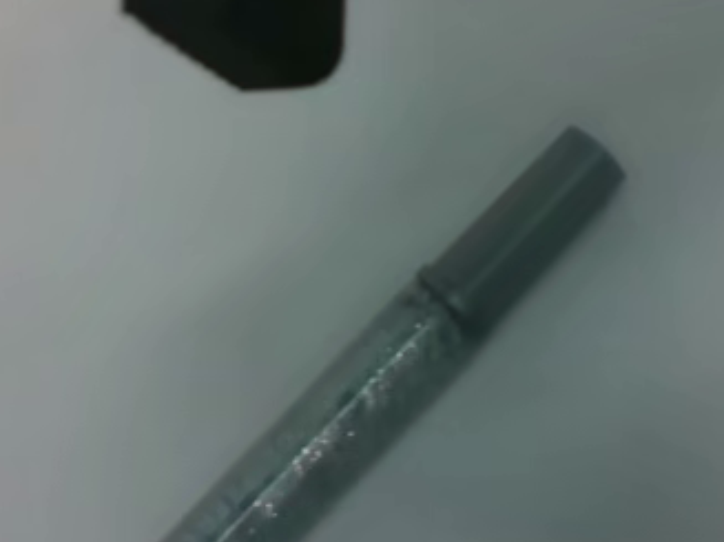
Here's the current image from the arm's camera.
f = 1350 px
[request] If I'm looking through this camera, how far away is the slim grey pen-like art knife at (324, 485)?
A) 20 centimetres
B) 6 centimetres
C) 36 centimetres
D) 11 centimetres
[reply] A
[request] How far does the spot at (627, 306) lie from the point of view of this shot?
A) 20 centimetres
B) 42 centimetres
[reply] A
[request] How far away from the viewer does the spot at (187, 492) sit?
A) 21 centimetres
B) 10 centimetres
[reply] A
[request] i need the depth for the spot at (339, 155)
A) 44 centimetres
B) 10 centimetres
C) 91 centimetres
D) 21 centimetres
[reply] D
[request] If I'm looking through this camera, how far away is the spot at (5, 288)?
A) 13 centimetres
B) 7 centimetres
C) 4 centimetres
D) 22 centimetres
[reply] D
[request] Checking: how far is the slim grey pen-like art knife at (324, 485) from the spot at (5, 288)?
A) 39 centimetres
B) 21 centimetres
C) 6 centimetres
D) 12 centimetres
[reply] C
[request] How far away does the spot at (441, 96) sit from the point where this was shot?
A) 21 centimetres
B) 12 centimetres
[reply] A
